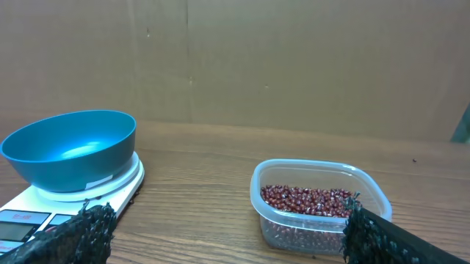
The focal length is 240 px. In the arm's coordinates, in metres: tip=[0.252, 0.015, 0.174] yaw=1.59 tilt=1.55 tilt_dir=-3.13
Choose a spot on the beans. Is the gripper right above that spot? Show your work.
Beans: at (308, 198)
Where the gripper would land: below the picture
Gap right in the picture ≈ 0.105 m
Gap up in the picture ≈ 0.178 m
Picture right, in the arm's axes = (cos(yaw), sin(yaw)) = (cos(1.59), sin(1.59)) = (-0.019, 1.000)
Picture up, in the arm's axes = (-sin(yaw), cos(yaw)) = (-1.000, -0.019)
Move = gap right * picture right + gap up * picture up = 0.105 * (-0.019, 1.000) + 0.178 * (-1.000, -0.019) = (-0.180, 0.102) m
Goal = tip + move = (0.252, 0.015) + (-0.180, 0.102) = (0.072, 0.117) m
Length of the move = sqrt((-0.180)^2 + 0.102^2) = 0.207 m
Lined up (within 0.02 m)? 0.207 >= 0.02, so no
